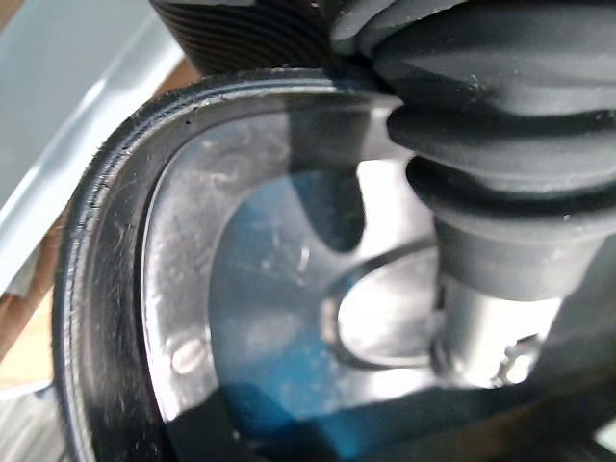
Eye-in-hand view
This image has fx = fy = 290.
**Length of the straight line joining the surface at [243, 156] and the surface at [126, 144]? Roughly is fine. Answer in a sentence.**
The straight-line distance between the surface at [243, 156] and the surface at [126, 144] is 4 cm.

**Length of the straight line joining the surface at [180, 314] and the surface at [512, 296]? Roughly is fine. Answer in a sentence.**
The straight-line distance between the surface at [180, 314] and the surface at [512, 296] is 11 cm.

**Length of the straight line joining the surface at [567, 78] and the surface at [169, 121]? Roughly is fine. Answer in a sentence.**
The straight-line distance between the surface at [567, 78] and the surface at [169, 121] is 8 cm.

**Which is nearer to the camera, would you say: the surface at [535, 126] or the surface at [180, 314]? Answer in a sentence.**
Comparing how far the surface at [535, 126] and the surface at [180, 314] are from the camera, the nearer is the surface at [535, 126].

**Could you estimate how far the surface at [567, 78] is from the camera? Roughly is fine. Answer in a sentence.**
Looking through the camera, the surface at [567, 78] is about 5 cm away.

**Give me the depth of the surface at [512, 296]. Roughly is fine. Tell me briefly.**
The surface at [512, 296] sits 8 cm from the camera.

